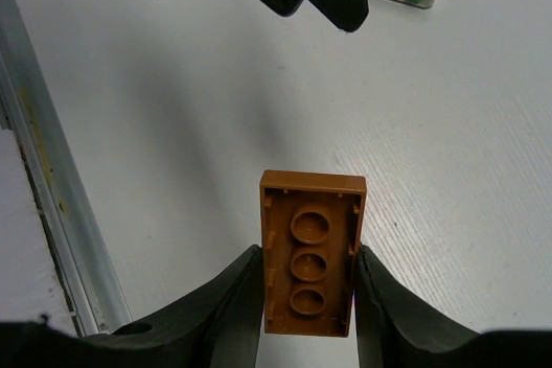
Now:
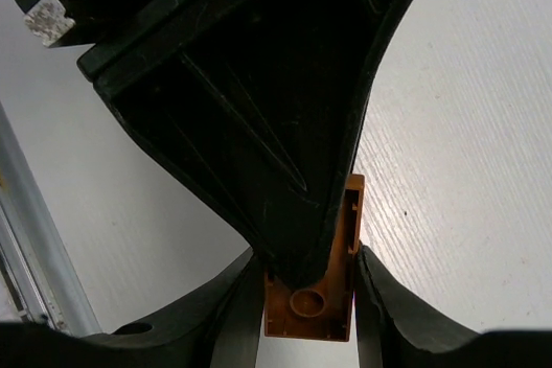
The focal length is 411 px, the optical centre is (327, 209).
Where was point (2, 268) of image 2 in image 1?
[60, 276]
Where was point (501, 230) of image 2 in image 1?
[484, 237]
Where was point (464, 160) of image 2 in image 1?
[447, 177]
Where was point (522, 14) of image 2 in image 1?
[491, 55]
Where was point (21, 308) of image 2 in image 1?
[71, 310]
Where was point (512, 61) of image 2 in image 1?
[485, 93]
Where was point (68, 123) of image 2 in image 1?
[117, 158]
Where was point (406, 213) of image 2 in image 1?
[396, 224]
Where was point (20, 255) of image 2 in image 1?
[74, 264]
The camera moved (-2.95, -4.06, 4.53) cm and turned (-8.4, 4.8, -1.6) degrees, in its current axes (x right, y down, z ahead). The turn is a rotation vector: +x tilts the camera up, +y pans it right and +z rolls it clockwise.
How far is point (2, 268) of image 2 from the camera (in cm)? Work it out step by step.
Same point in image 1: (60, 276)
Lens distortion: small
With the camera's turn undone = (60, 276) rotated by (8.4, -4.8, 1.6) degrees = (11, 209)
Parallax in y = 209 - 268 = -59 px
Pixels from centre = 209 - 209 = 0 px
Depth = (focal length * move down - pixels from centre * move ahead) / parallax = (411 * (-4.06) - 0 * 4.53) / (-59) = (-1668.66 - 0) / (-59) = -1668.66 / (-59) = 28.3 cm
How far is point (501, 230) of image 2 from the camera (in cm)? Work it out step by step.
Same point in image 1: (484, 237)
Lens distortion: small
With the camera's turn undone = (484, 237) rotated by (8.4, -4.8, 1.6) degrees = (446, 180)
Parallax in x = 446 - 501 = -55 px
Pixels from centre = 446 - 327 = 119 px
Depth = (focal length * move right - pixels from centre * move ahead) / parallax = (411 * (-2.95) - 119 * 4.53) / (-55) = (-1212.45 - 539.07) / (-55) = -1751.52 / (-55) = 31.8 cm
